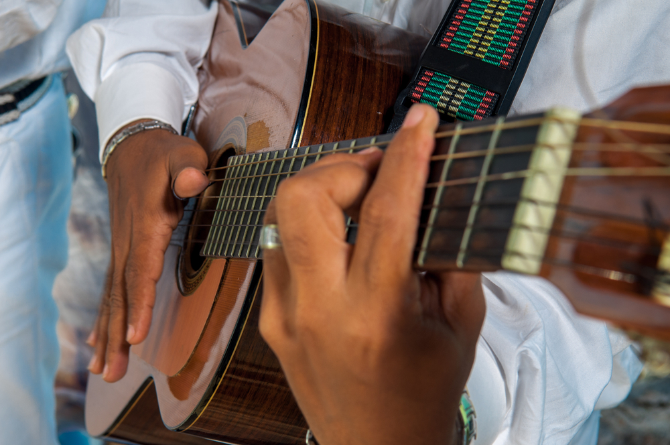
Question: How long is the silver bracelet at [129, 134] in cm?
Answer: 7.0

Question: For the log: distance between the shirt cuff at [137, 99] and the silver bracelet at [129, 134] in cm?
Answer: 3.7

